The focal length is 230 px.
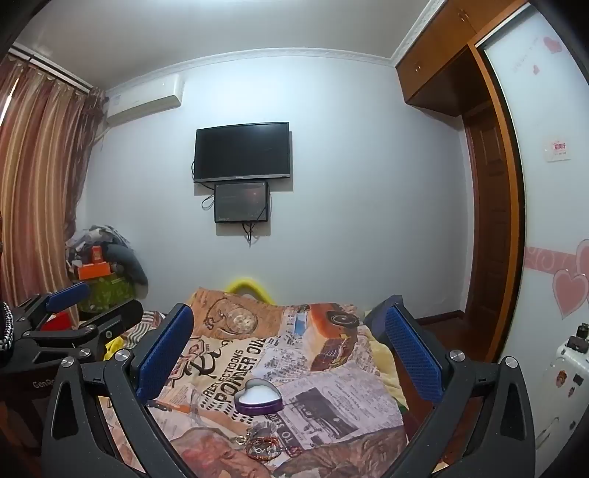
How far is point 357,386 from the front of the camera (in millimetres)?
439

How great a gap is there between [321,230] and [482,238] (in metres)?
1.515

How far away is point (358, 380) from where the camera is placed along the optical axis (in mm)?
469

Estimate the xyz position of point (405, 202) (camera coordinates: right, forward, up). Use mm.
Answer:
(967, 1659, 334)

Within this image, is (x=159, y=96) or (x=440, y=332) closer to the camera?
(x=159, y=96)

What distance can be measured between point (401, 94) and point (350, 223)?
1.357 m

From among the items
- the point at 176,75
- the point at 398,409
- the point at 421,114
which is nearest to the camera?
the point at 398,409

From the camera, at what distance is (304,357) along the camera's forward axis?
0.600 m

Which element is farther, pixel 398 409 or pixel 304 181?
pixel 304 181

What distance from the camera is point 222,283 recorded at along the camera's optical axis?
170.4 cm

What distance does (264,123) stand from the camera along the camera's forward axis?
1.536 meters

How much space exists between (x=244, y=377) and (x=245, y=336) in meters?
0.292

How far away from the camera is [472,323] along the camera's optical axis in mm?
1520

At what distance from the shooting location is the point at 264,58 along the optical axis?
154.3 centimetres

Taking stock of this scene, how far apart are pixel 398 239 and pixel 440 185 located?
26.58 inches

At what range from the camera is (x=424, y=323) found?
175.9 centimetres

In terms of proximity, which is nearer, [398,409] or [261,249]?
[398,409]

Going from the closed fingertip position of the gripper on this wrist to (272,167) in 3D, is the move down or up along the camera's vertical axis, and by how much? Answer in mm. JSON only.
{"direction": "up", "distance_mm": 579}

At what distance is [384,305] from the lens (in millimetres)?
1555

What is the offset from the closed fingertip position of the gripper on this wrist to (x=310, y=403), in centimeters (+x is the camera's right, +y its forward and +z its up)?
(4.8, 26.9, -30.8)

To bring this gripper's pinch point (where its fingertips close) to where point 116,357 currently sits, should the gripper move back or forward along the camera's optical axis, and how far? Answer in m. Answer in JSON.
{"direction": "back", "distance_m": 0.067}

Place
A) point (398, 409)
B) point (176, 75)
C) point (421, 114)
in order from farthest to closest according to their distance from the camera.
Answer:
point (421, 114) → point (176, 75) → point (398, 409)

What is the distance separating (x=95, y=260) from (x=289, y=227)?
150.7 cm

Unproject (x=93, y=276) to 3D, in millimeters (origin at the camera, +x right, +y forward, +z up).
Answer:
(-1399, 1186, -243)

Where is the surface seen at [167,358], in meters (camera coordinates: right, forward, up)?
(-0.052, 0.080, -0.050)

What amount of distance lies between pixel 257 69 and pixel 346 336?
6.829 feet

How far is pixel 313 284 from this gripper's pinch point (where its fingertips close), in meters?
1.615
